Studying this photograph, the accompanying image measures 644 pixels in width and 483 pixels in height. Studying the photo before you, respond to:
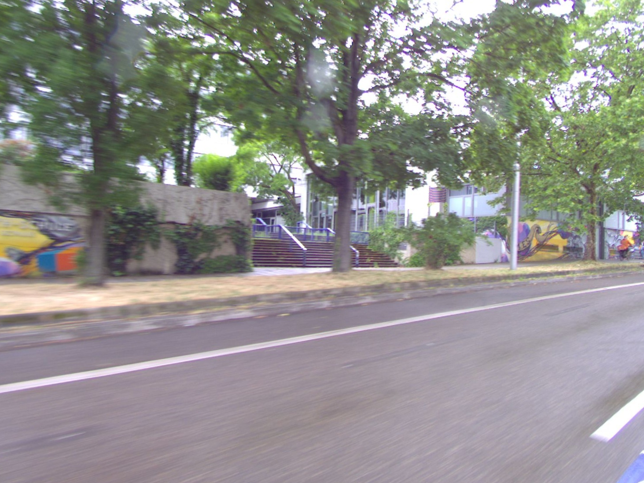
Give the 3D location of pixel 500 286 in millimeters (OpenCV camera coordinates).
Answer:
(5661, 1370, 14176)

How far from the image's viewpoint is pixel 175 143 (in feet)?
63.7

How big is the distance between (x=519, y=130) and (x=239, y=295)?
1310 centimetres

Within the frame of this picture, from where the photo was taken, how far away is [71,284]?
32.0 feet

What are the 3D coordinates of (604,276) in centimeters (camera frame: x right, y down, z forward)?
(1243, 147, 1977)

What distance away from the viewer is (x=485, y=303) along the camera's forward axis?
34.7 ft

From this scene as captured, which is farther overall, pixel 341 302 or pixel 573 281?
pixel 573 281

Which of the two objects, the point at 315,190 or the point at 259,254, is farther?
the point at 259,254

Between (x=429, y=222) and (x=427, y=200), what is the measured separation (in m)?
19.0

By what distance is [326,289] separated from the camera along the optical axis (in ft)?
33.9

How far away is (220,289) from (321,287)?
2.47m

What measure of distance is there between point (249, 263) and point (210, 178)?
4.87 m

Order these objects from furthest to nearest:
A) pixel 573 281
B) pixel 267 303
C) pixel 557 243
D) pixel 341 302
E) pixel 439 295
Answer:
pixel 557 243 → pixel 573 281 → pixel 439 295 → pixel 341 302 → pixel 267 303

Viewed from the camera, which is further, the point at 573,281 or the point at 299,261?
the point at 299,261

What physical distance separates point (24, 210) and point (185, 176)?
6.83m

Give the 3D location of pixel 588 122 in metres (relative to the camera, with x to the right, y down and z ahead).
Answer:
(11.55, -4.98, 19.36)

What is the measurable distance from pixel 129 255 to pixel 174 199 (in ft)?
9.22

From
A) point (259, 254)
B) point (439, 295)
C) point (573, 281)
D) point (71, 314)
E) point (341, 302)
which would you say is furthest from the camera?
point (259, 254)

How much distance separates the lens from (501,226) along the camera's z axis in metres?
30.5

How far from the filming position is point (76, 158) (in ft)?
27.3

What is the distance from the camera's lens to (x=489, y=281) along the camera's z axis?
1475cm

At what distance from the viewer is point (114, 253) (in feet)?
52.9

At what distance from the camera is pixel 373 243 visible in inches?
1145
